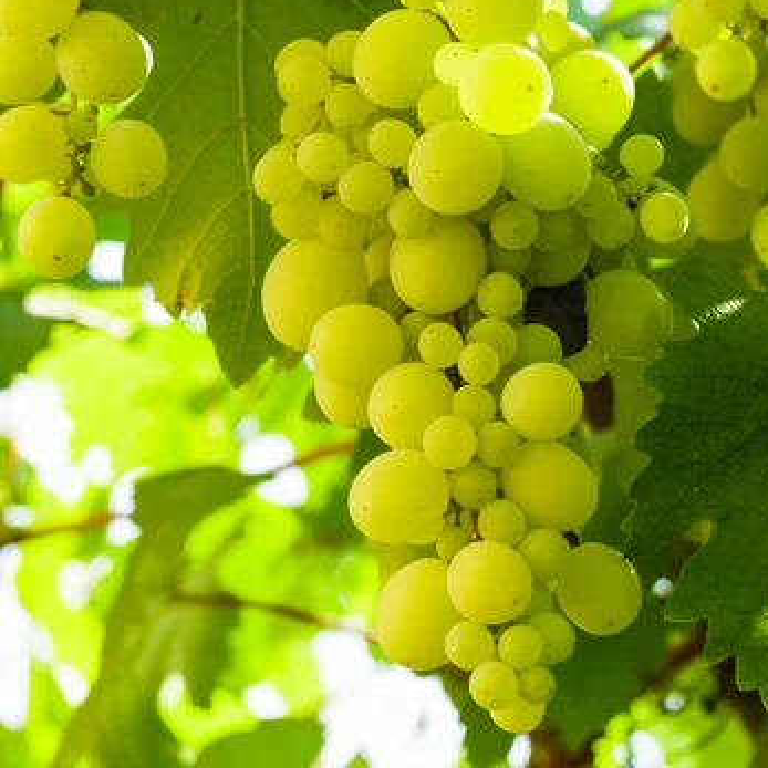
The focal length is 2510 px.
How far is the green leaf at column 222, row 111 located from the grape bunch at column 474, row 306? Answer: 14.7 cm.
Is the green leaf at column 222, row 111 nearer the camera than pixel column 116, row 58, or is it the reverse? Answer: Pixel column 116, row 58.
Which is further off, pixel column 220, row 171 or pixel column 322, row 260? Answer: Pixel column 220, row 171.
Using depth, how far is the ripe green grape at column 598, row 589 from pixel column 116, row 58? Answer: 13.9 cm.
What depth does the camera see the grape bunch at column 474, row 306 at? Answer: 47.4 cm.
